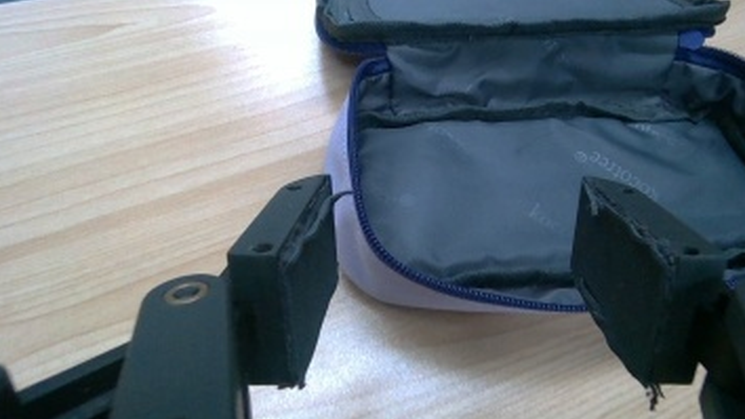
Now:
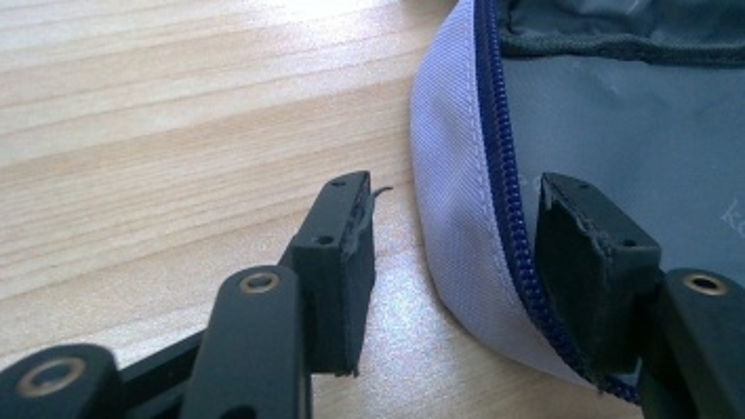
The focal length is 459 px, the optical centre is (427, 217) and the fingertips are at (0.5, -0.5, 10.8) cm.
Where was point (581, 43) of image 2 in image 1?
[435, 114]
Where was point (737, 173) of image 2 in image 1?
[545, 188]
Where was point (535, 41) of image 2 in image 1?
[404, 115]
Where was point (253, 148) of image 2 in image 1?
[227, 200]
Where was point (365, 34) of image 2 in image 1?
[297, 120]
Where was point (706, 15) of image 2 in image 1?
[520, 88]
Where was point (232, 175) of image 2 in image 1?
[214, 219]
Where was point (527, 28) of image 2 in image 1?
[403, 108]
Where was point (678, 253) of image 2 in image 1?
[502, 242]
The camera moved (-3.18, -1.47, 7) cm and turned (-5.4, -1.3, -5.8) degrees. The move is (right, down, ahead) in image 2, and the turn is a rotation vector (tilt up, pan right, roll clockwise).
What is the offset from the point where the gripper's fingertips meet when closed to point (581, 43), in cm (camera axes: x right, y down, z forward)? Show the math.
In image 1: (435, 114)
Lens distortion: small
Without the rotation = (435, 114) rotated by (5.4, 1.3, 5.8) degrees = (459, 69)
Shift in x = 459 - 581 = -122 px
Pixels from centre = 459 - 427 = 32 px
Depth = (focal length * move right - pixels from centre * move ahead) / shift = (459 * (-3.18) - 32 * 7) / (-122) = (-1459.62 - 224) / (-122) = -1683.62 / (-122) = 13.8 cm
Right of the camera = (x - centre x) * depth / focal length = (581 - 427) * 13.8 / 459 = 4.6 cm
Down from the camera = (y - centre y) * depth / focal length = (43 - 217) * 13.8 / 459 = -5.2 cm
From the fingertips = (right, down, depth) - fingertips = (4.6, -5.2, 13.8) - (0.5, -0.5, 10.8) = (4.1, -4.7, 3.0) cm
Between the fingers? no
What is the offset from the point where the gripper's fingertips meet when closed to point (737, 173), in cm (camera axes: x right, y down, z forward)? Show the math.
In image 1: (545, 188)
Lens distortion: small
Without the rotation = (545, 188) rotated by (5.4, 1.3, 5.8) degrees = (562, 157)
Shift in x = 562 - 737 = -175 px
Pixels from centre = 562 - 427 = 135 px
Depth = (focal length * move right - pixels from centre * move ahead) / shift = (459 * (-3.18) - 135 * 7) / (-175) = (-1459.62 - 945) / (-175) = -2404.62 / (-175) = 13.7 cm
Right of the camera = (x - centre x) * depth / focal length = (737 - 427) * 13.7 / 459 = 9.3 cm
Down from the camera = (y - centre y) * depth / focal length = (173 - 217) * 13.7 / 459 = -1.3 cm
From the fingertips = (right, down, depth) - fingertips = (9.3, -1.3, 13.7) - (0.5, -0.5, 10.8) = (8.8, -0.8, 2.9) cm
Between the fingers? no
